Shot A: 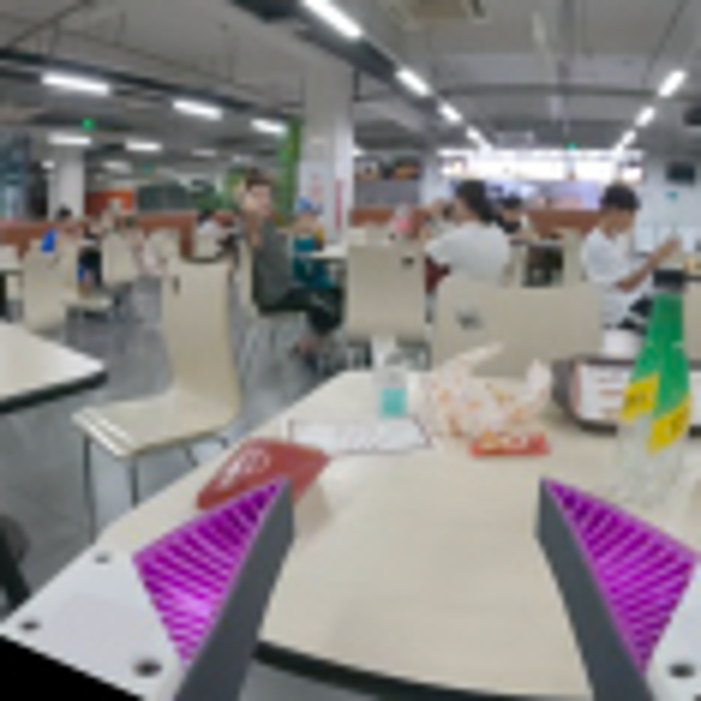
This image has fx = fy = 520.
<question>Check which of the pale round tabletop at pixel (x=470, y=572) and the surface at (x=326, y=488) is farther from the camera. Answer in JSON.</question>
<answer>{"answer": "surface at (x=326, y=488)"}</answer>
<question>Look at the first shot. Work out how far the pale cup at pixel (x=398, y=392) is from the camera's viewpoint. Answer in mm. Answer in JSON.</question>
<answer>{"answer_mm": 666}</answer>
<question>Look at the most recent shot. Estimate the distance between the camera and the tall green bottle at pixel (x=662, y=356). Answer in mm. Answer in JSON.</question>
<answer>{"answer_mm": 375}</answer>
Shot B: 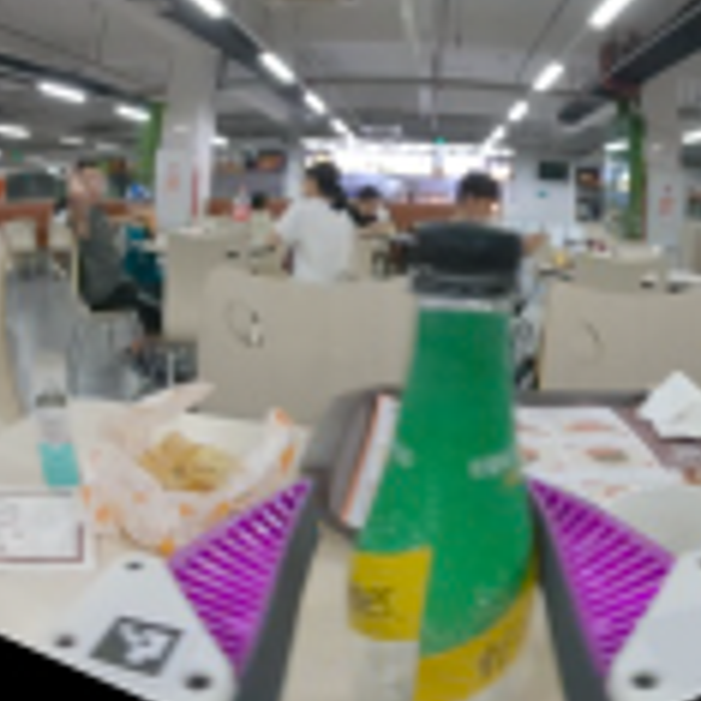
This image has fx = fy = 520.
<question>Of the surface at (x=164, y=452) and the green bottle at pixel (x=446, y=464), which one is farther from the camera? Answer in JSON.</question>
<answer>{"answer": "surface at (x=164, y=452)"}</answer>
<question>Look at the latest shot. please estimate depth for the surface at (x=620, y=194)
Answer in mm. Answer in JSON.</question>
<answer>{"answer_mm": 6376}</answer>
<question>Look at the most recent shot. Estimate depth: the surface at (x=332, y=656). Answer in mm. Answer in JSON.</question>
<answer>{"answer_mm": 252}</answer>
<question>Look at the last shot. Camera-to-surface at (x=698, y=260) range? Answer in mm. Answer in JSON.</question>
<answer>{"answer_mm": 5655}</answer>
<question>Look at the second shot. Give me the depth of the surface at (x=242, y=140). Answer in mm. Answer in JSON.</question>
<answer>{"answer_mm": 7220}</answer>
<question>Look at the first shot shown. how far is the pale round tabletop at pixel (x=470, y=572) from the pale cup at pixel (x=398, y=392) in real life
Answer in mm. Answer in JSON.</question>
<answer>{"answer_mm": 322}</answer>
